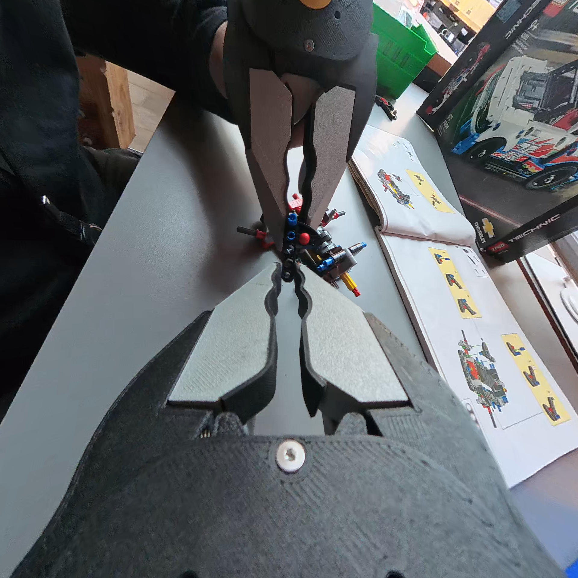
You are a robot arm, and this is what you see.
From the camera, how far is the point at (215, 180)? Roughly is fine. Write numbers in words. twenty-three centimetres
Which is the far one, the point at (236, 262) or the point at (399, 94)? the point at (399, 94)
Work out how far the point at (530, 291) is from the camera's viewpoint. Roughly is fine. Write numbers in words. thirty-nine centimetres
